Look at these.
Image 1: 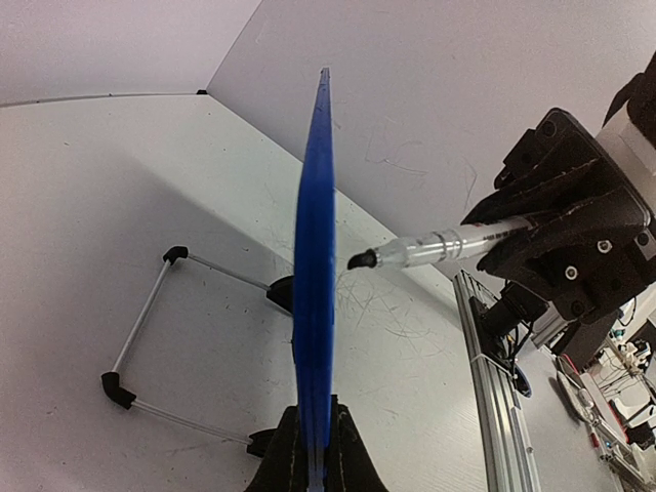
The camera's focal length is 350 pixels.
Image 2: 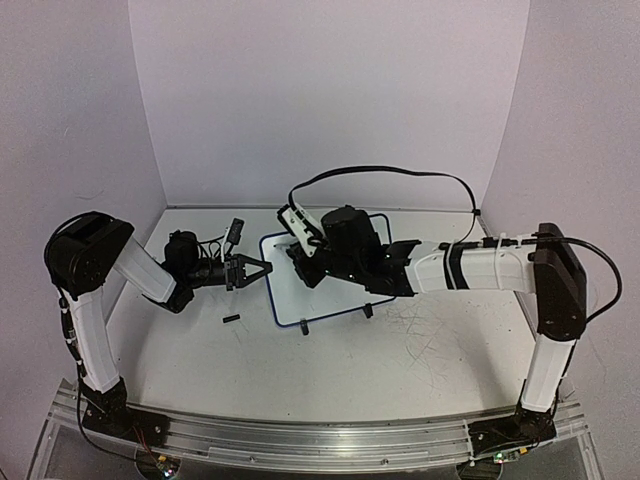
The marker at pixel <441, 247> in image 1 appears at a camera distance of 92 mm.
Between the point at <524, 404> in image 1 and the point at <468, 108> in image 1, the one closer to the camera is the point at <524, 404> in image 1.
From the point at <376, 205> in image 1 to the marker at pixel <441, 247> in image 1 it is 689 mm.
